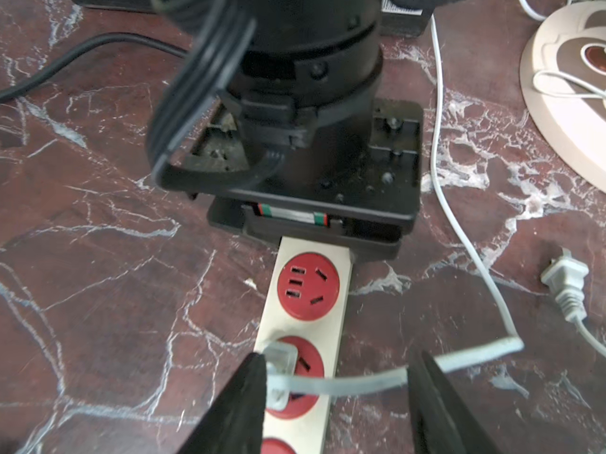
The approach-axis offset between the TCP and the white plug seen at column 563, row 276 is 0.106 m.
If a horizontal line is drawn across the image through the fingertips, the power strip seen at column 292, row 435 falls below it.
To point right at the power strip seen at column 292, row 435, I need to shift 0.023 m left and 0.089 m down.
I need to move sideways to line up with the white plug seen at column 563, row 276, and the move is 0.152 m right.
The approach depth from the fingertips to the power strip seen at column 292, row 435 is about 0.029 m.
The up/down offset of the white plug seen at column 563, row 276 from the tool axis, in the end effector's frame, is 0.059 m down.
